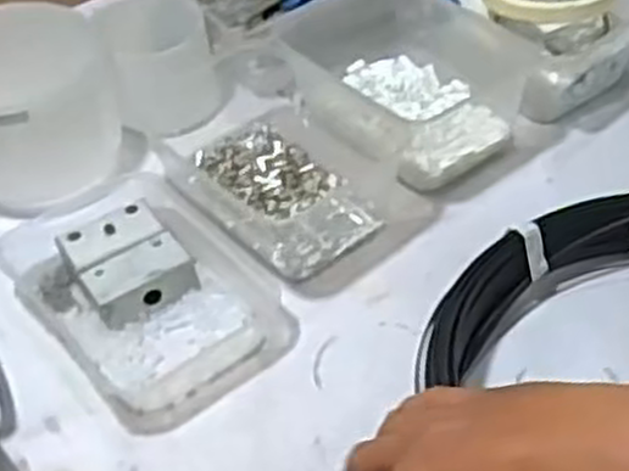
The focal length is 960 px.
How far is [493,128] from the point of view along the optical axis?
0.669m

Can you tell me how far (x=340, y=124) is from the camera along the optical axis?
0.719m

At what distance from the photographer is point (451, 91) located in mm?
711

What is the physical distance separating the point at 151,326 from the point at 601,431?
32.2cm

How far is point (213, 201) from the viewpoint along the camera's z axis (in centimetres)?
65.5

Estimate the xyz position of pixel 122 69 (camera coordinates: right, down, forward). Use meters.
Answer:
(-0.134, -0.116, 0.697)

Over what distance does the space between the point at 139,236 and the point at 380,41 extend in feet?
0.887

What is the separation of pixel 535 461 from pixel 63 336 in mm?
337

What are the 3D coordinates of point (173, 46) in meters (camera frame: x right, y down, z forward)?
(-0.101, -0.137, 0.716)

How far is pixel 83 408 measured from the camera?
56.5cm

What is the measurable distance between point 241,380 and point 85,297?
0.120m

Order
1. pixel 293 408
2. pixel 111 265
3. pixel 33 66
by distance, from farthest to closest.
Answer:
1. pixel 33 66
2. pixel 111 265
3. pixel 293 408

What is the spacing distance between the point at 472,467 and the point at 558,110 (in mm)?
382

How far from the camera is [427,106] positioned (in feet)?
2.300

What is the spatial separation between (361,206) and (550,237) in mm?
144

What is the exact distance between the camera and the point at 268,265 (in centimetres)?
61.6

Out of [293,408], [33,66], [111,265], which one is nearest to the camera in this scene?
[293,408]

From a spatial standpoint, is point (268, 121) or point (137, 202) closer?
point (137, 202)

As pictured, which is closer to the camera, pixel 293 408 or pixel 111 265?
pixel 293 408

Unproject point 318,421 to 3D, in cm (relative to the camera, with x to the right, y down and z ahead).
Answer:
(0.3, 10.5, 53.8)

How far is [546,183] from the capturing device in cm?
65.0

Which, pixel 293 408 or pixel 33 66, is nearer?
pixel 293 408

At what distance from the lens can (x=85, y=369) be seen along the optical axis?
0.580 m
